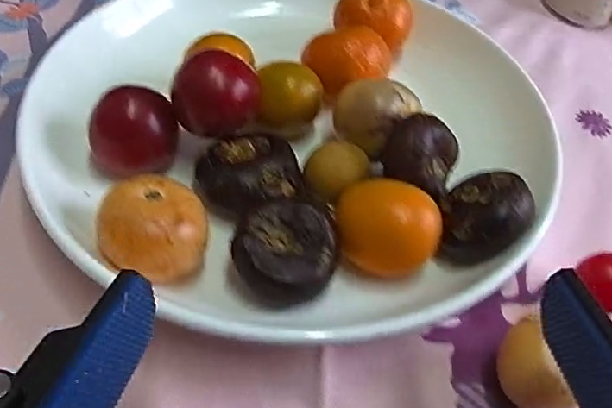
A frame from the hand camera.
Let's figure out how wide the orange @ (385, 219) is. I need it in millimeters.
39mm
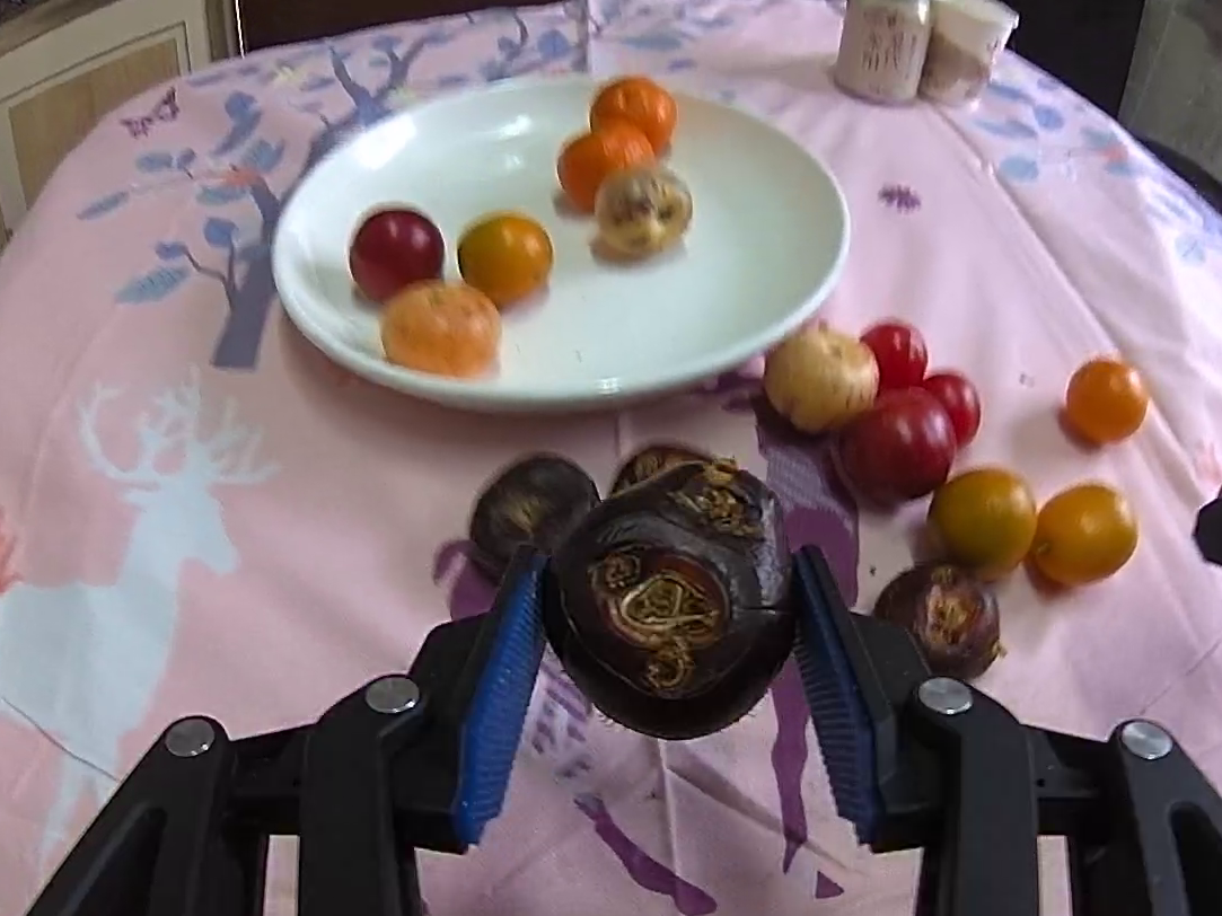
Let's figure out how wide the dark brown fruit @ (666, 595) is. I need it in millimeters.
40mm
